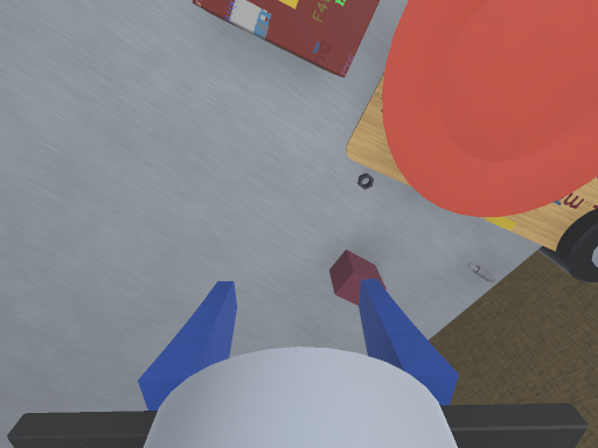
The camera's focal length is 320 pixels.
- How big is the sideways gap from the hand to the block @ (x=350, y=275), and which way? Give it in metres.
- Right 0.052m.
- How big is the sideways gap from the hand to the plug @ (x=481, y=273), and which way? Give it in metres.
- Right 0.207m.
- How big is the sideways gap from the hand to the nut @ (x=362, y=177), and which way? Give it in metres.
- Right 0.062m.
- How big is the sideways gap from the hand to the plate @ (x=494, y=102), and which way? Give it in metres.
- Right 0.169m.
- How big is the sideways gap from the hand to the spot at (x=112, y=37), and which way? Give it in metres.
- Left 0.137m.
- How big is the sideways gap from the hand to the spot at (x=450, y=133), and which way? Give it in metres.
- Right 0.136m.
